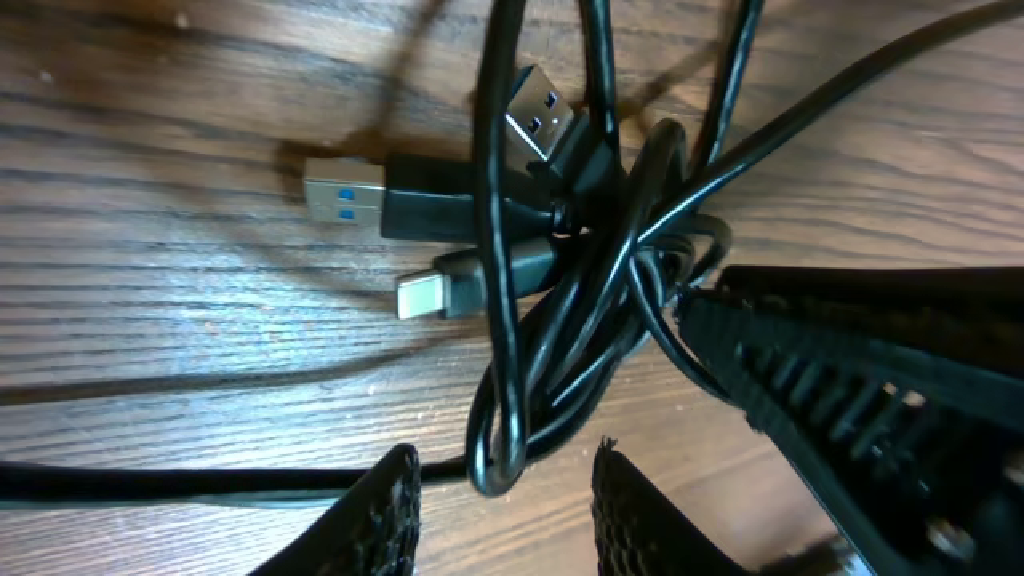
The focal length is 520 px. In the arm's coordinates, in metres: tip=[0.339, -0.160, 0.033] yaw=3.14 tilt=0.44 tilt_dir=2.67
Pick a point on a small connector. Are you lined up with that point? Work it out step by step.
Small connector: pixel (343, 181)
Spot straight below the gripper: (498, 452)
Error right in the picture ≈ -0.016 m
Error up in the picture ≈ 0.045 m
Picture right, in the arm's axes = (cos(yaw), sin(yaw)) = (cos(3.14), sin(3.14)) = (-1.000, 0.002)
Picture up, in the arm's axes = (-sin(yaw), cos(yaw)) = (-0.002, -1.000)
Move = error right × picture right + error up × picture up = -0.016 × (-1.000, 0.002) + 0.045 × (-0.002, -1.000) = (0.016, -0.045) m
New position = tip + move = (0.339, -0.160) + (0.016, -0.045) = (0.355, -0.205) m
Distance to move = √(0.016² + (-0.045)²) = 0.048 m
Lined up (within 0.02 m)? 0.048 ≥ 0.02, so no
